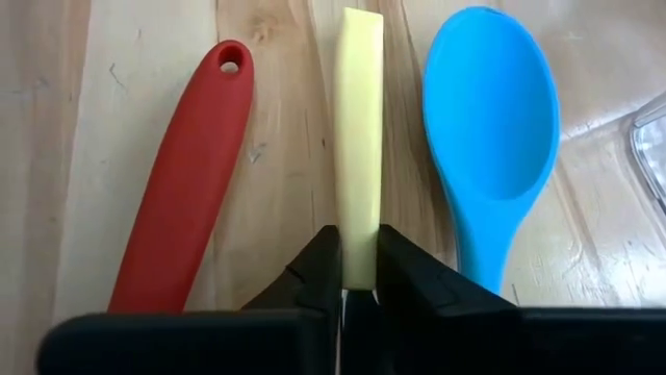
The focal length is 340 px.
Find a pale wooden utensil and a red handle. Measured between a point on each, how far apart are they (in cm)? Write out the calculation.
Pale wooden utensil: pixel (359, 135), depth ≈ 10.1 cm
Red handle: pixel (182, 177), depth ≈ 10.2 cm
Gap in the image plane ≈ 5.5 cm
Depth gap = 10.2 - 10.1 = 0.1 cm
Distance = √(gap in the image plane² + depth gap²) = √(5.5² + 0.1²) = 5.5 cm
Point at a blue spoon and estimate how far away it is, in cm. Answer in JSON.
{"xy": [489, 125], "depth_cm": 12.6}
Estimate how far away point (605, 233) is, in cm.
13.6
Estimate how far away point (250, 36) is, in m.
0.142
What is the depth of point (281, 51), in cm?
14.2
